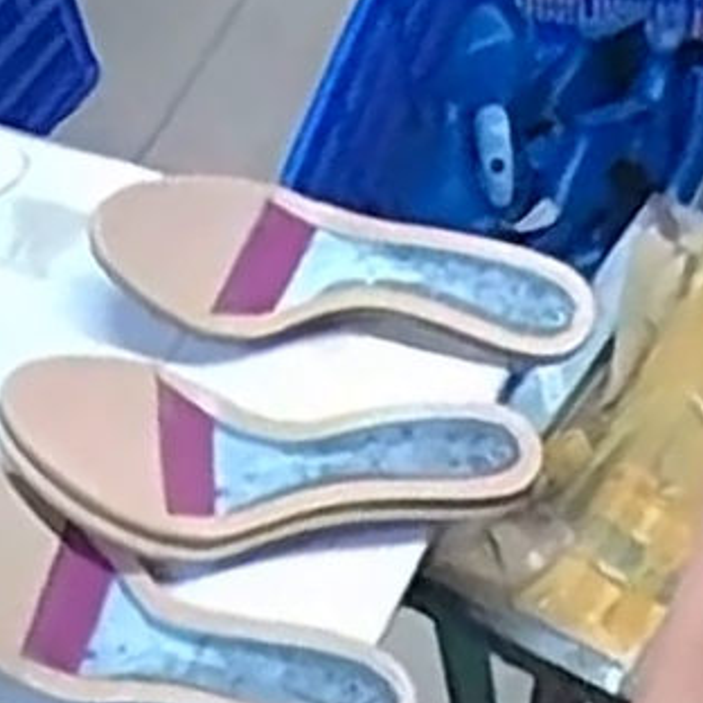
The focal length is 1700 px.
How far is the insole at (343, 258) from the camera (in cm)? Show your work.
Edge pixels: (90, 226), (592, 328)
Physical span ≈ 25.2 cm
Span in pixels = √((592 − 90)² + (328 − 226)²) = 512 px
Distance = focal length × physical span / span in pixels = 1700 × 25.2 / 512 = 83.7 cm
